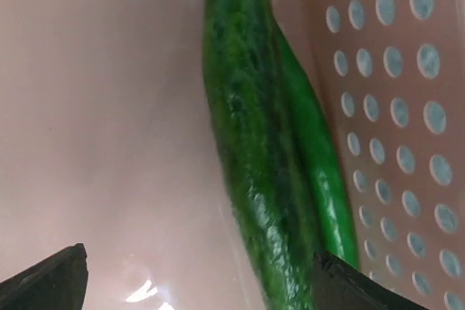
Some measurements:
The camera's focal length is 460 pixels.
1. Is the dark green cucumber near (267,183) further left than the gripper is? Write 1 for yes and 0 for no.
0
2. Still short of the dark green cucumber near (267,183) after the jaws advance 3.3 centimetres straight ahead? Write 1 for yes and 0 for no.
0
